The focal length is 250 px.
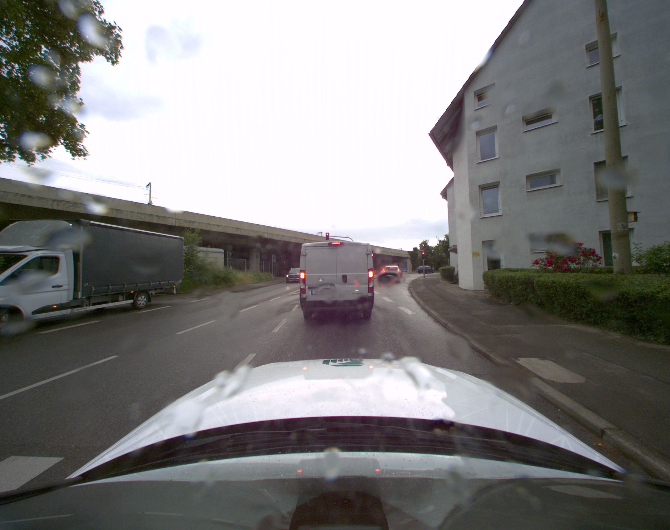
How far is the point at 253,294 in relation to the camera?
15.5m

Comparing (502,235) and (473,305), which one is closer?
(473,305)

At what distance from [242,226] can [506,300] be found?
30442mm

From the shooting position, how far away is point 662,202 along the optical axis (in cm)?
888

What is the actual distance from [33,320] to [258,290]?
11.6 metres

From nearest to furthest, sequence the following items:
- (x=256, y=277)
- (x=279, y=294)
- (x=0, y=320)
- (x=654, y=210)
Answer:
(x=0, y=320) < (x=654, y=210) < (x=279, y=294) < (x=256, y=277)

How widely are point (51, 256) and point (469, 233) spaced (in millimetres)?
16071

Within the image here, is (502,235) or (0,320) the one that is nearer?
(0,320)

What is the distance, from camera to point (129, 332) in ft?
21.0

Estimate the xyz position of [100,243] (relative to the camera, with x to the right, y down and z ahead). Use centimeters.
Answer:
(-820, -68, 858)

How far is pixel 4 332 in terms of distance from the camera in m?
6.20

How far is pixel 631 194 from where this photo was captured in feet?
30.4

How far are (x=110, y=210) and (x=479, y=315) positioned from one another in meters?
29.6

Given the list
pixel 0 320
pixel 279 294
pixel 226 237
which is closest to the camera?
pixel 0 320

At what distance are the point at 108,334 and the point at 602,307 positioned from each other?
10.9 meters

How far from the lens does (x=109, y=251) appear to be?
29.2 feet

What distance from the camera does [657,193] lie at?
8927 mm

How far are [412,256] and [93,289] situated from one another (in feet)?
232

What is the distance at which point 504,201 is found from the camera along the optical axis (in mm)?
11679

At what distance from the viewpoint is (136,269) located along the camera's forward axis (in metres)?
10.1

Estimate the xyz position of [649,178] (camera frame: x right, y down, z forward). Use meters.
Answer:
(11.18, -3.03, 9.05)

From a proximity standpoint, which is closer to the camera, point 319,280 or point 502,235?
point 319,280

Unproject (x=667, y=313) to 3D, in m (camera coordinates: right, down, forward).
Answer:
(5.03, 0.75, 3.85)
